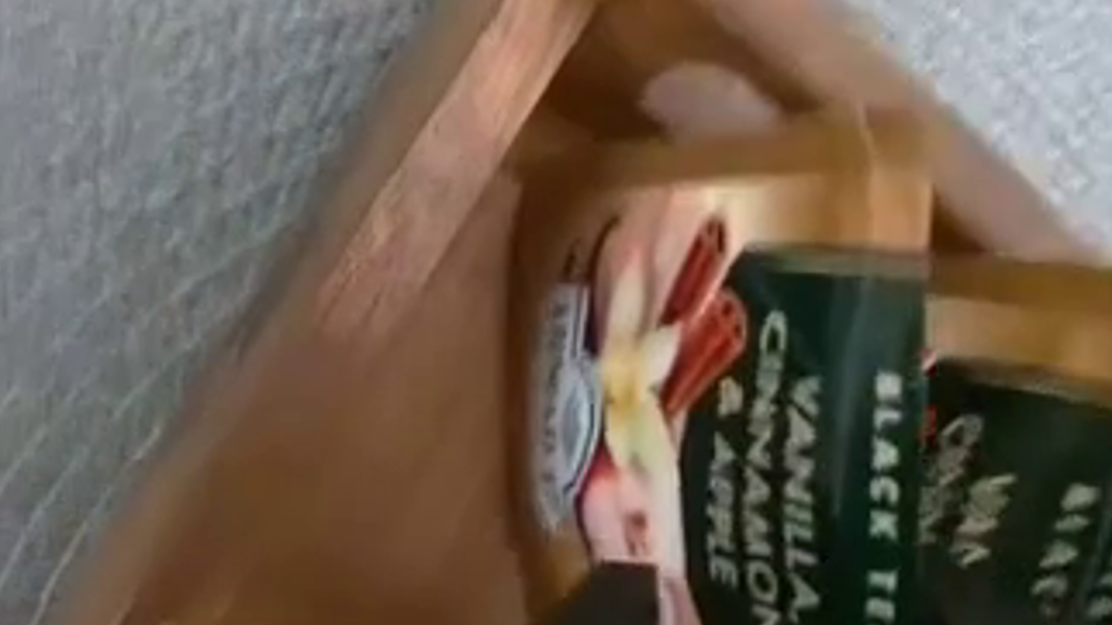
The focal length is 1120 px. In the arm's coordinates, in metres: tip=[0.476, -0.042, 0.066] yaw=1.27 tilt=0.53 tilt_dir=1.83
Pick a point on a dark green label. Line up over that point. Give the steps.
Dark green label: at (747, 426)
Where the gripper would land: (772, 582)
Offset right in the image ≈ -0.007 m
Offset up in the image ≈ 0.017 m
Image right, in the arm's axes = (cos(yaw), sin(yaw)) = (cos(1.27), sin(1.27)) = (0.296, 0.955)
Image up, in the arm's axes = (-sin(yaw), cos(yaw)) = (-0.955, 0.296)
Move = offset right · image right + offset up · image up = -0.007 · (0.296, 0.955) + 0.017 · (-0.955, 0.296) = (-0.018, -0.002) m
Target = tip + move = (0.476, -0.042) + (-0.018, -0.002) = (0.458, -0.044) m
Distance to move = √((-0.018)² + (-0.002)²) = 0.018 m
Lined up before moving (within 0.02 m)? 0.018 < 0.02, so yes
